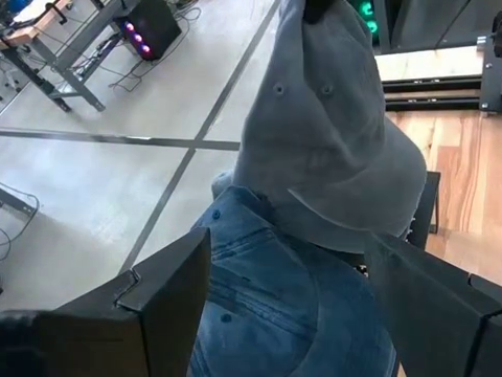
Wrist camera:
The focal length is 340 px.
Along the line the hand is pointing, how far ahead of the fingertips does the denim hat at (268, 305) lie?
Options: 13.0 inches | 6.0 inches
6.0 inches
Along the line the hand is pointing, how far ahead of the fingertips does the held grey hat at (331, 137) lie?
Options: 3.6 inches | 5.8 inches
5.8 inches
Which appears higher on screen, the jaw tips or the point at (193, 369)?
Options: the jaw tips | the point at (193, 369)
the jaw tips
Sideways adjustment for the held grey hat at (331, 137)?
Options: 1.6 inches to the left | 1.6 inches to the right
1.6 inches to the right
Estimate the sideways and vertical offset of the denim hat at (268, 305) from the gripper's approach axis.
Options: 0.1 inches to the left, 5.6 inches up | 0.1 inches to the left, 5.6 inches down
0.1 inches to the left, 5.6 inches down
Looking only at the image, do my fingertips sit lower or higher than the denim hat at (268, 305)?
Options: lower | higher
higher
